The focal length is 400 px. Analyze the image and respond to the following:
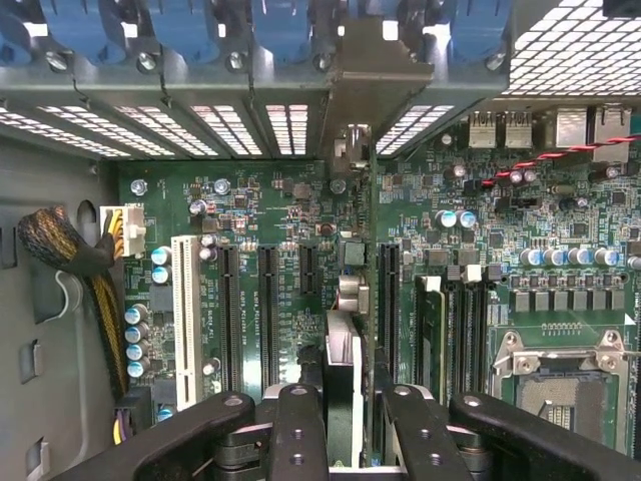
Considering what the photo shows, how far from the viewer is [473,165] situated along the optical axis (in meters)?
0.202

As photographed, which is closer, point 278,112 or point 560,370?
point 278,112

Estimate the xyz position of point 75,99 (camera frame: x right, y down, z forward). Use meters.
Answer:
(-0.061, -0.036, 0.097)

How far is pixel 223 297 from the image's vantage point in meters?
0.199

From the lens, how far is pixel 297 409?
10.3cm

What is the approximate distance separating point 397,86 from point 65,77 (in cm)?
7.7

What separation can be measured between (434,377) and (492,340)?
0.134 ft

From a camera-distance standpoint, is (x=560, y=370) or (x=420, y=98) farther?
(x=560, y=370)

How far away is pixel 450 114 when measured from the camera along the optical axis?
117mm

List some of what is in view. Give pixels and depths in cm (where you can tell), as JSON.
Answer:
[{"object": "gpu", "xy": [344, 381], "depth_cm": 13.1}, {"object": "braided cable", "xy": [70, 251]}, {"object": "heatsink", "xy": [350, 253]}]

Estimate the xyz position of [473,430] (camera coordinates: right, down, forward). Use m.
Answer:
(0.040, 0.048, 0.102)

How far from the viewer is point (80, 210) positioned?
0.179 meters

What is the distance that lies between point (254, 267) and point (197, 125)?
90mm

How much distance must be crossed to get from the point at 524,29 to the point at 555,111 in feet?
0.292

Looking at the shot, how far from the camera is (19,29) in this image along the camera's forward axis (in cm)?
8.2

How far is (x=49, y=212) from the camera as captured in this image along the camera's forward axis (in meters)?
0.134

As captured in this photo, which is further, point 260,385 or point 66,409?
point 260,385

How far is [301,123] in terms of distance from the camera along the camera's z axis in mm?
126
